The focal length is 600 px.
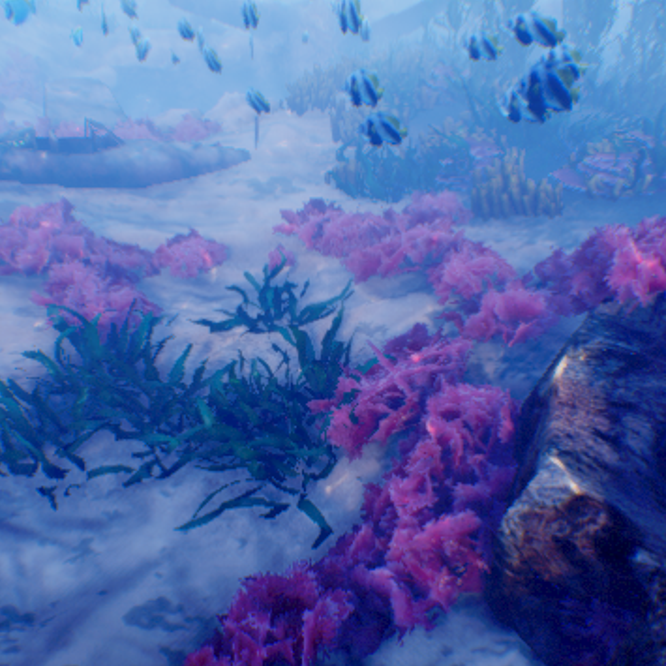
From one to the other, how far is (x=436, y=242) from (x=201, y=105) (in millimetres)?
21341

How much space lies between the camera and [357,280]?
29.1ft

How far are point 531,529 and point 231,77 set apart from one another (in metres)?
25.3

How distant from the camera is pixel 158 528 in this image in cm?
539

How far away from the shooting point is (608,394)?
4546 millimetres

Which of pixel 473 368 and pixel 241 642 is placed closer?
pixel 241 642

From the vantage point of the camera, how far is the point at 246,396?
6305 millimetres

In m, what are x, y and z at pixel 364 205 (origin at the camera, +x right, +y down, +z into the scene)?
(0.61, -2.52, 12.31)

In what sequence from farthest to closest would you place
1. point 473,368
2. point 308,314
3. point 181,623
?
1. point 308,314
2. point 473,368
3. point 181,623

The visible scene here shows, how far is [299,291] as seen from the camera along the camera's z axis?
828cm

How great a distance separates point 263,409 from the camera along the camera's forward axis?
6612 mm

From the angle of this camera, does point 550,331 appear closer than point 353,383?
No

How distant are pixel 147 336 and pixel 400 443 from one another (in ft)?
11.7

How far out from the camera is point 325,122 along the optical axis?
16.3 meters

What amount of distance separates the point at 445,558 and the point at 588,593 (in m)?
1.23

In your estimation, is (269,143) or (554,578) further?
(269,143)

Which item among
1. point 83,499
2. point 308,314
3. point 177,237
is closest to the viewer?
point 83,499

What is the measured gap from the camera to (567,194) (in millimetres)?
11105

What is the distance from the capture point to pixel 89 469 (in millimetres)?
5700

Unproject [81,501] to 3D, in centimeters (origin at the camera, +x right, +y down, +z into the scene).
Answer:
(-243, 164, 559)

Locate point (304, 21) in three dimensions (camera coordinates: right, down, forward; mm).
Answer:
(-1163, -12020, 24252)

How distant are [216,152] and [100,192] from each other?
2.93m

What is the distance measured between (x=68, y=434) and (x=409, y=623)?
13.4 ft
